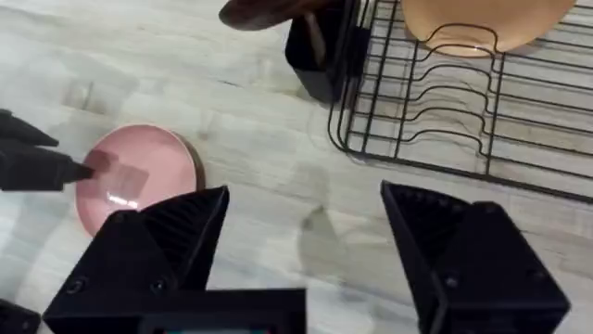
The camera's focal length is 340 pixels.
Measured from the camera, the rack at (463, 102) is 44.3 centimetres away.
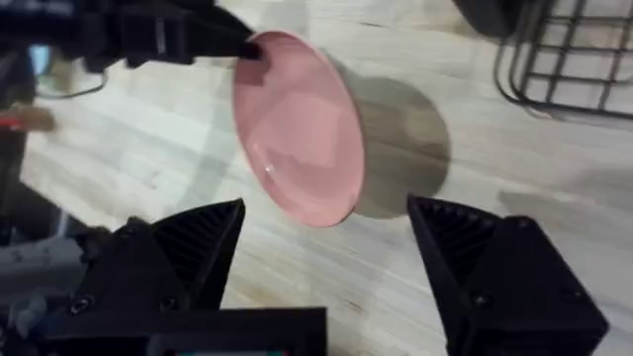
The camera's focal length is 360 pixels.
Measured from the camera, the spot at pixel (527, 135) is 35.9 centimetres away.
